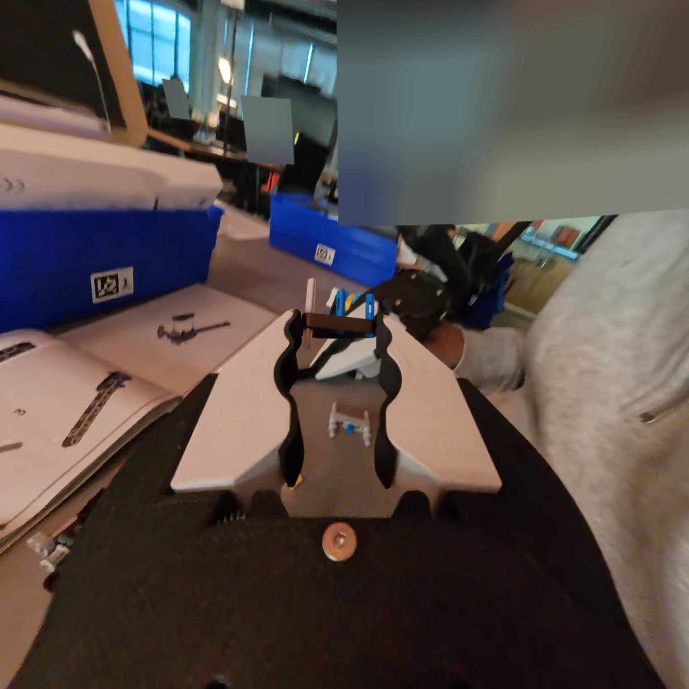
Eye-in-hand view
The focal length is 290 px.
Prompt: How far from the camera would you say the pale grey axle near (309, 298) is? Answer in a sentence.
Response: In this image, the depth of the pale grey axle near (309, 298) is roughly 155 millimeters.

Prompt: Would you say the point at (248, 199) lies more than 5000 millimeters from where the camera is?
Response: No

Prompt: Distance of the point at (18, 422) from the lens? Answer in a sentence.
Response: The point at (18, 422) has a depth from the camera of 166 millimeters.

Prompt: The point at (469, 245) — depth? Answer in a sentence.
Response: In camera coordinates, the point at (469, 245) has a depth of 2145 millimeters.

